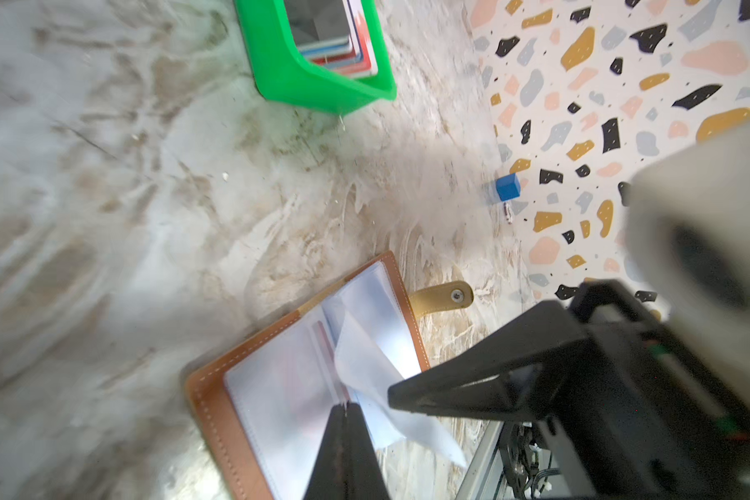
Required end-effector translation to the green tray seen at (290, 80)? Reply in plain English.
Answer:
You'd move 2.9 cm to the left, 10.0 cm up and 10.7 cm forward.
